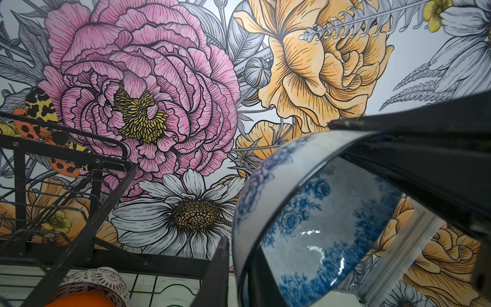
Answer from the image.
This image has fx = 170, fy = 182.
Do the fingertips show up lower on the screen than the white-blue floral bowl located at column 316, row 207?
yes
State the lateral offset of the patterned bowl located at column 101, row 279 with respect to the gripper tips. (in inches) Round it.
left: 7
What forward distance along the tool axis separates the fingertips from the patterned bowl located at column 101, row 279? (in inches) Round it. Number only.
3
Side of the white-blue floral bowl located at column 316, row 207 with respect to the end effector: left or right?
right
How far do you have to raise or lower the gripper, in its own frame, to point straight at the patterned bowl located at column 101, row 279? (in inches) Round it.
down: 7
